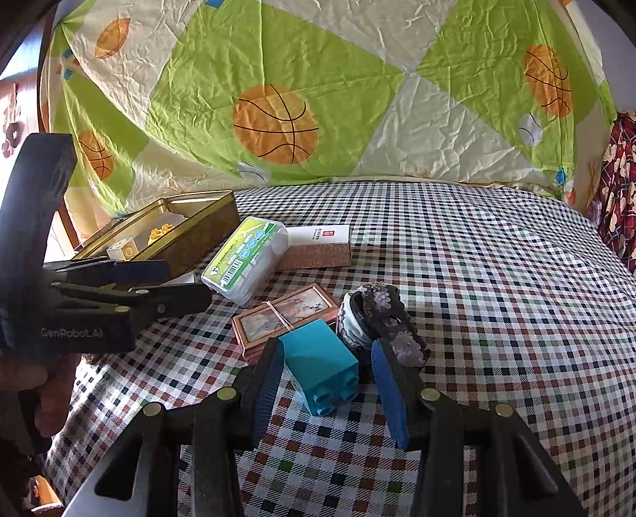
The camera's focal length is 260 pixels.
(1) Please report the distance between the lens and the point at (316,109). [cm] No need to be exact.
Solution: 39
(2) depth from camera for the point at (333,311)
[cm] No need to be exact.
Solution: 17
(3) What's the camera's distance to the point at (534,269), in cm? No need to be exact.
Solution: 20
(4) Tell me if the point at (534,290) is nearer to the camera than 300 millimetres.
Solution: yes
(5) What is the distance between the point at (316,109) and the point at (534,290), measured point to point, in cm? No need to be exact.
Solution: 40
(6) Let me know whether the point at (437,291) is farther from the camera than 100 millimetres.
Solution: yes
